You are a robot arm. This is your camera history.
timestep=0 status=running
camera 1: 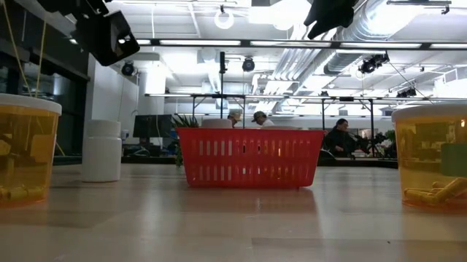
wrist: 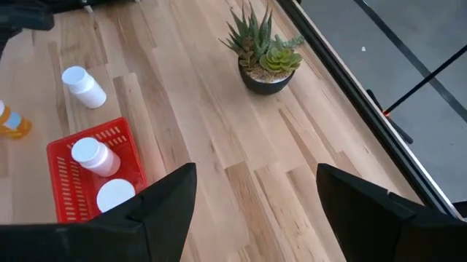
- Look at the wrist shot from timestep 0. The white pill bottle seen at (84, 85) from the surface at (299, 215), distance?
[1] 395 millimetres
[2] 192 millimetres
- 1
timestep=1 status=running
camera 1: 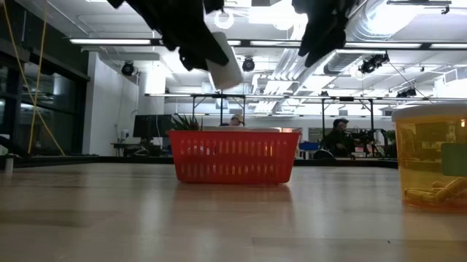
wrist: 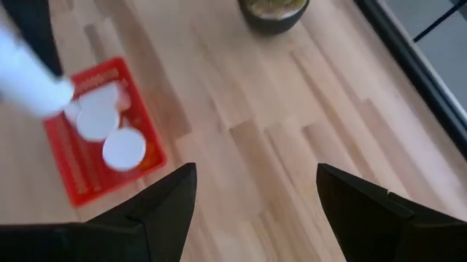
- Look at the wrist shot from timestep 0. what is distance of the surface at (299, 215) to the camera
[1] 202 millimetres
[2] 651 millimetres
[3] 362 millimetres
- 3
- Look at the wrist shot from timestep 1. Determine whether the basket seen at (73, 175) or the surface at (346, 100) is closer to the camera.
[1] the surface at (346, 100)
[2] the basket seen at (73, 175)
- 2
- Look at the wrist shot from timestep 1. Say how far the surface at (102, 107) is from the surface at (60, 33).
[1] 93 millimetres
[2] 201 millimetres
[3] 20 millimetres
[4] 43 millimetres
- 2
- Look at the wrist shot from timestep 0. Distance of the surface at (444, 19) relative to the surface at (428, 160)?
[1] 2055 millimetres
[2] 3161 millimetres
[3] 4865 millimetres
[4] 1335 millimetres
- 4
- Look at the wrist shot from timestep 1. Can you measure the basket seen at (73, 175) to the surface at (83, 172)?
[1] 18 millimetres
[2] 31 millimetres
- 1
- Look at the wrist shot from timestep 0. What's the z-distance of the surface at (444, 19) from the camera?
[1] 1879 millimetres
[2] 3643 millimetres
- 1
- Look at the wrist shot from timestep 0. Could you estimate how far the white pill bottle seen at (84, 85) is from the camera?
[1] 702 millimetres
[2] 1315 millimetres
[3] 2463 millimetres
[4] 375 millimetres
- 4
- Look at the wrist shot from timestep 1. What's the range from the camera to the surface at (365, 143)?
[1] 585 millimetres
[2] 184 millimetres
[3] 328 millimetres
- 3
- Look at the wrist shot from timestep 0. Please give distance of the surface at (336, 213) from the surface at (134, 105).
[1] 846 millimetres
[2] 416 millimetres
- 2
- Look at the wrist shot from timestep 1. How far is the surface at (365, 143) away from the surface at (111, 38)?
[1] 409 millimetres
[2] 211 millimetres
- 1
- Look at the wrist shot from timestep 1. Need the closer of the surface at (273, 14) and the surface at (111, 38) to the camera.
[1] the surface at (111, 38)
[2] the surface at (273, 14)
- 2
